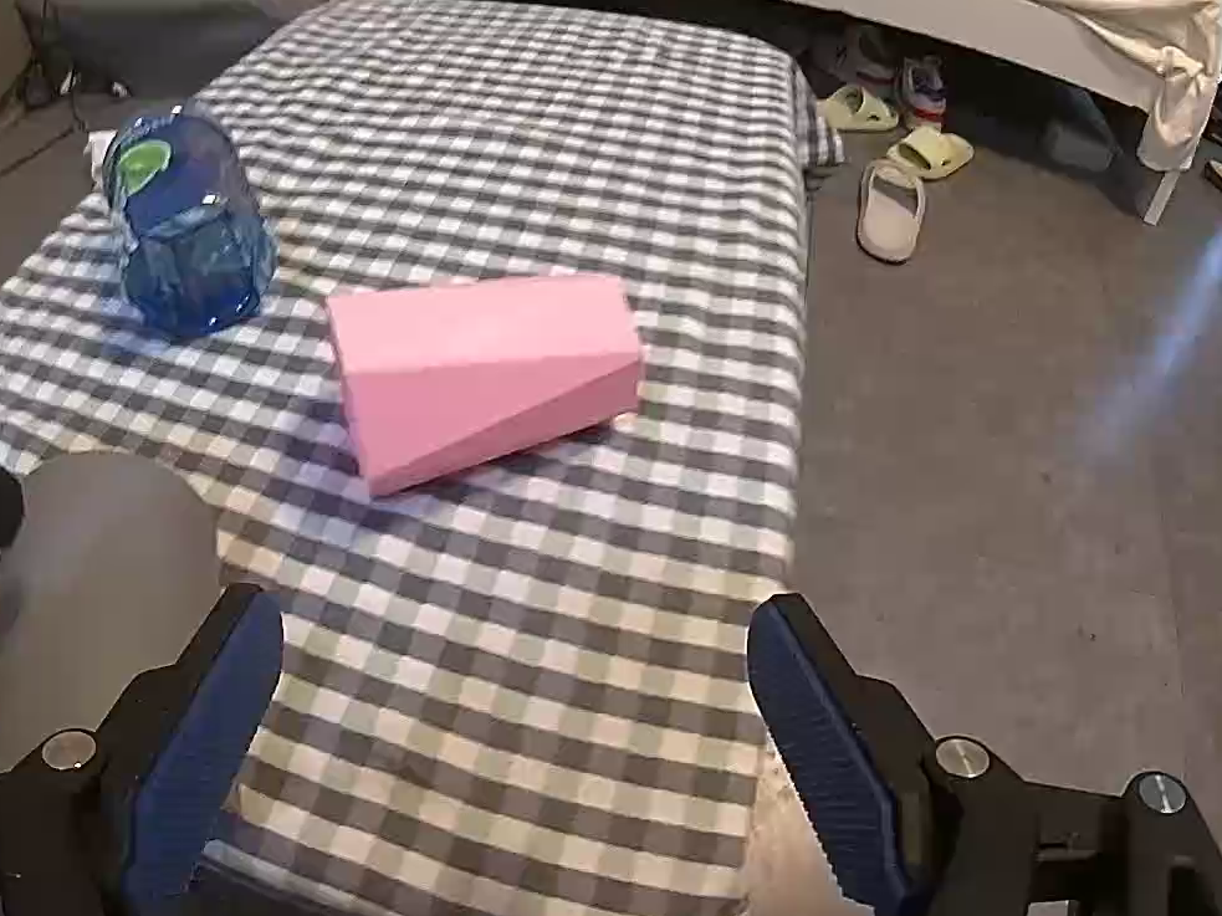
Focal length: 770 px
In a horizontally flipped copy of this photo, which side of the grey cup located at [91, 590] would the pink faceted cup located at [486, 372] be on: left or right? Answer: left
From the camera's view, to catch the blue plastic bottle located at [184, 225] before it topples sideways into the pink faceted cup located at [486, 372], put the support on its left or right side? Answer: right
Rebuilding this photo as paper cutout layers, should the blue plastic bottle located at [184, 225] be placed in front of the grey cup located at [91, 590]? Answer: no
